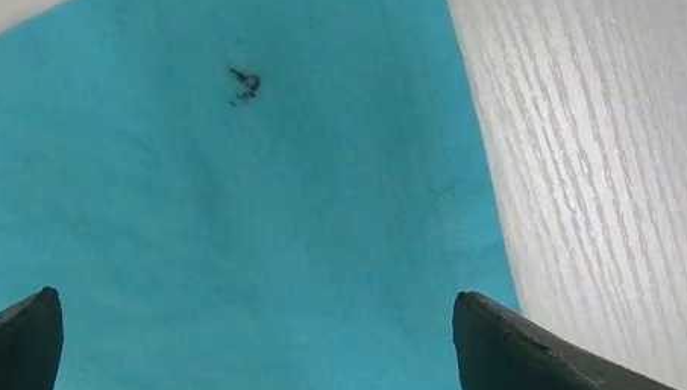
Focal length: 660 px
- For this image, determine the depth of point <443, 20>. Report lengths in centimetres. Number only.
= 20.3
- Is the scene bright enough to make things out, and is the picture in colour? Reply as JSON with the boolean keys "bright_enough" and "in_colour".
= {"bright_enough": true, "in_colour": true}
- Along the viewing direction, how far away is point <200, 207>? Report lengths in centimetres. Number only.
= 21.9
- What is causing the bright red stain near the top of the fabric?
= The mark near the top of the fabric is dark, almost black, not bright red, and its cause can't be told from the photo.
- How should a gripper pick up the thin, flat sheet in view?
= Pinch an edge and lift gently.
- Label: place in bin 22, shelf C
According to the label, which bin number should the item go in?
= Bin 22
